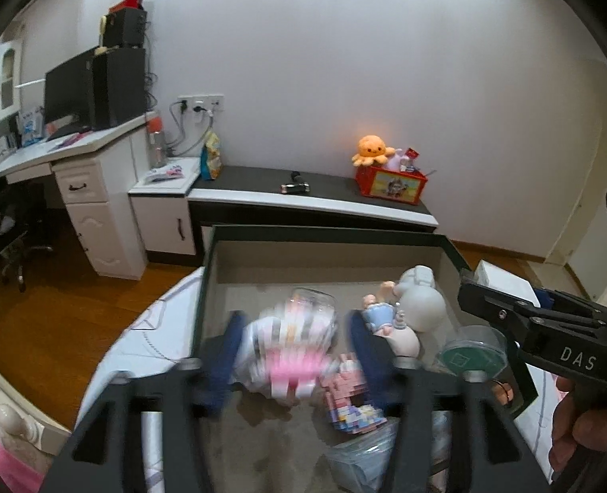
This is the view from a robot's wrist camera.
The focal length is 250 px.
- I'd like the distance from the camera to the spot at x=332, y=98. Report lengths in mm. Tell me briefly.
- Looks like 1037 millimeters.
- What's the camera's distance to the spot at x=229, y=234? Report lengths in mm. Tell me briefly.
- It's about 226 millimeters away.
- Need depth of the spot at x=451, y=111 from the camera. Report lengths in mm. Tell me briefly.
- The spot at x=451, y=111 sits about 1047 millimeters away.
- Report the depth value at the spot at x=281, y=347. Report lengths in mm. Tell me briefly.
- 149 millimeters.
- So how far away from us is the spot at x=426, y=385 in this picture? Report lengths in mm. Tell me briefly.
- Its depth is about 61 millimeters.
- The spot at x=501, y=195 is how far from the camera? Report lengths in mm. Tell me briefly.
- 1377 millimeters or so.
- Depth to the spot at x=340, y=127, please. Report lengths in mm. Tell me briefly.
- Somewhere near 1137 millimeters.
